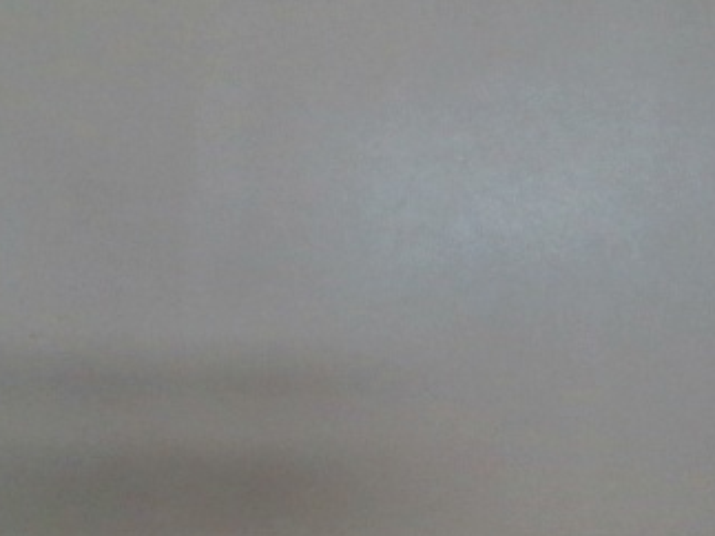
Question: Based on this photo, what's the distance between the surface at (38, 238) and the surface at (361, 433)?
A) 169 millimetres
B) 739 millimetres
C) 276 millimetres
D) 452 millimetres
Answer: C

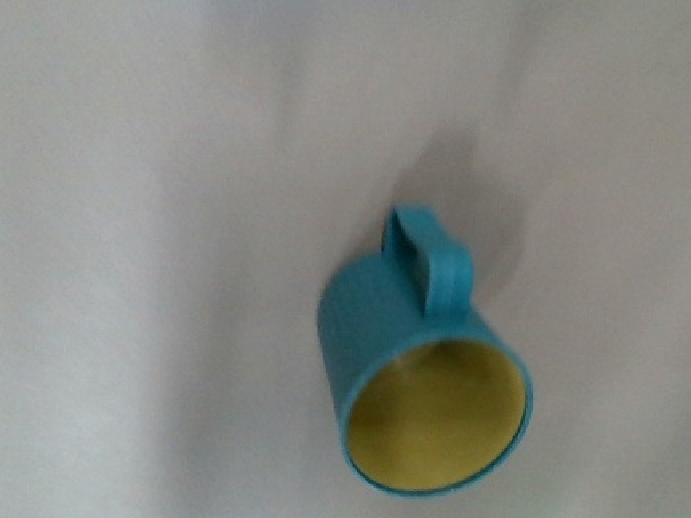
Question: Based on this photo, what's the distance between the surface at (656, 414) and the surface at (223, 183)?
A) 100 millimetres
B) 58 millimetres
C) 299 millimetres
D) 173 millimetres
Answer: C

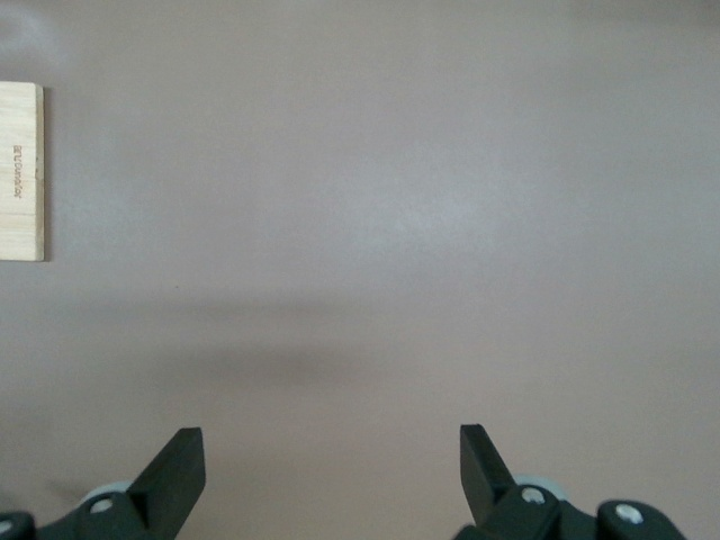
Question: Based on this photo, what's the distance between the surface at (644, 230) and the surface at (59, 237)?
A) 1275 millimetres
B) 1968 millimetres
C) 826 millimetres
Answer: C

